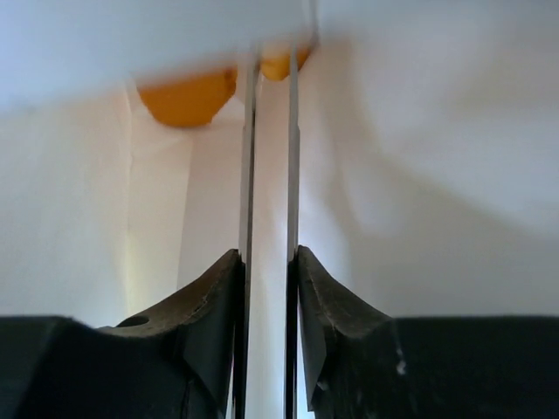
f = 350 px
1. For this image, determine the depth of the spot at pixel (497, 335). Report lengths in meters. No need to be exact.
0.03 meters, roughly.
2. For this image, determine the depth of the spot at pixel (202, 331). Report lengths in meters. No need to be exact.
0.07 meters, roughly.
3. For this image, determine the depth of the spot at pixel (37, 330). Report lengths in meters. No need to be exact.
0.03 meters, roughly.
